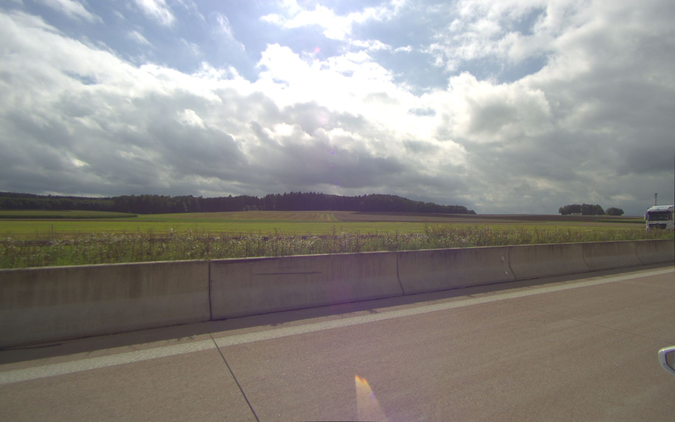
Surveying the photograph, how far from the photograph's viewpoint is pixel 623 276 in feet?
28.8

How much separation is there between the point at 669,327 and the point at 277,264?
5634 millimetres

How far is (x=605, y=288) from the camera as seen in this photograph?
7318mm

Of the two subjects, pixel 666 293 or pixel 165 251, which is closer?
pixel 165 251

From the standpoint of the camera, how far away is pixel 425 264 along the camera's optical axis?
23.6 feet

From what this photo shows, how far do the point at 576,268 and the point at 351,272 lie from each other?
24.4 feet

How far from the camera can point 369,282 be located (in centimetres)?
644

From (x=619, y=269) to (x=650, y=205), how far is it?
48.9 meters

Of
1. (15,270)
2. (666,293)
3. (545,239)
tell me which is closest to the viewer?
(15,270)

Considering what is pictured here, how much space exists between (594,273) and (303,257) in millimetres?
8109

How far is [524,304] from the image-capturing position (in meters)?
6.03

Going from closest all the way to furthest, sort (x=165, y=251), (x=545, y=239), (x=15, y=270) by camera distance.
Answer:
(x=15, y=270) < (x=165, y=251) < (x=545, y=239)

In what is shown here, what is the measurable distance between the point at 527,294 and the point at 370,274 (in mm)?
3053

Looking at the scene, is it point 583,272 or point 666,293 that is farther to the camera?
point 583,272

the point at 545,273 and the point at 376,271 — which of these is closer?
the point at 376,271

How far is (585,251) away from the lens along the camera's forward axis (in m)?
10.5

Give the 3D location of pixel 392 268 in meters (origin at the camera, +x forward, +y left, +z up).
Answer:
(6.78, -1.03, -1.03)

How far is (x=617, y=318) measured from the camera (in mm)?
5197

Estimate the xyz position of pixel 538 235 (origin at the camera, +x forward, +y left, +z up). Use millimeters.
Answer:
(9715, -5555, -601)

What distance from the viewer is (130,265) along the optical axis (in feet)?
15.0

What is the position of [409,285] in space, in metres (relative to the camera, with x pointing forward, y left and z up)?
(6.73, -1.34, -1.35)

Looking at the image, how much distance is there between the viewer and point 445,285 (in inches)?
285

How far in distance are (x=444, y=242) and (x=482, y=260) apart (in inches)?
42.7
